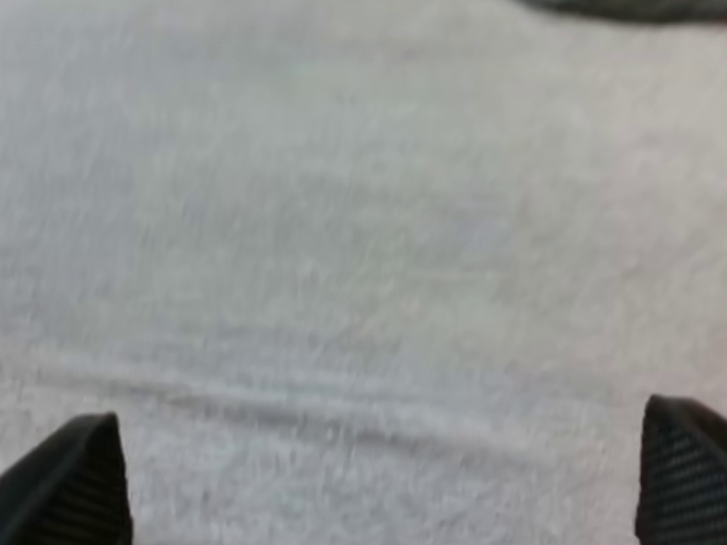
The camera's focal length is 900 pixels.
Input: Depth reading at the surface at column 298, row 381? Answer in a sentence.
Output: It's roughly 39.4 centimeters from the lens.
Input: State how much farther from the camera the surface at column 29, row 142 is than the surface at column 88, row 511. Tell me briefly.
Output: Around 43.6 centimeters deeper.
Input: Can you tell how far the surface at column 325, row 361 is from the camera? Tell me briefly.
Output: Somewhere near 40.0 centimeters.
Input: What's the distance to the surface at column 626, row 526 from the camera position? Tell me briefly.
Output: 33.3 centimeters from the camera.
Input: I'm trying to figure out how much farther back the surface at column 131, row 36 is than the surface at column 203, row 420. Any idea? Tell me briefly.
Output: by 21.1 centimeters
